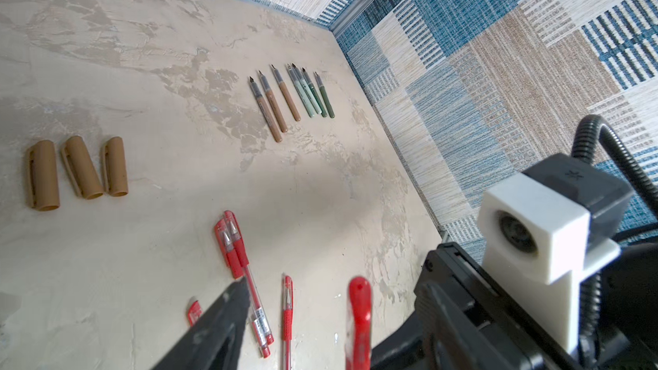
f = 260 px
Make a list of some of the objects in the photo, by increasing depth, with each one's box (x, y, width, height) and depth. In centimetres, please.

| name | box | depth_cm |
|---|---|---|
| brown pen cap | [26, 140, 34, 71] | 21.6 |
| brown pen cap | [60, 136, 44, 64] | 23.8 |
| brown pen cap | [101, 136, 27, 61] | 26.0 |

